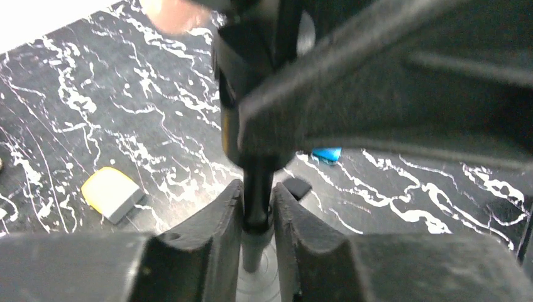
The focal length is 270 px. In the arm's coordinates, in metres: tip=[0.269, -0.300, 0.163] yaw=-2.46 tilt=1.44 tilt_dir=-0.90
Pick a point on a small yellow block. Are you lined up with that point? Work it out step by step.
Small yellow block: pixel (112, 193)
Going straight down, the gripper lands at: (257, 186)
Gap right in the picture ≈ -0.144 m
Gap up in the picture ≈ 0.050 m (measured in the arm's xy plane; from this camera angle, the point appears below the landing spot)
Picture right, in the arm's axes = (cos(yaw), sin(yaw)) = (cos(-2.46), sin(-2.46)) = (-0.777, -0.630)
Picture up, in the arm's axes = (-sin(yaw), cos(yaw)) = (0.630, -0.777)
Move = gap right * picture right + gap up * picture up = -0.144 * (-0.777, -0.630) + 0.050 * (0.630, -0.777) = (0.143, 0.052) m
Target = tip + move = (0.269, -0.300) + (0.143, 0.052) = (0.412, -0.248) m
Length of the move = sqrt(0.143^2 + 0.052^2) = 0.152 m
Lined up (within 0.02 m)? 0.152 >= 0.02, so no
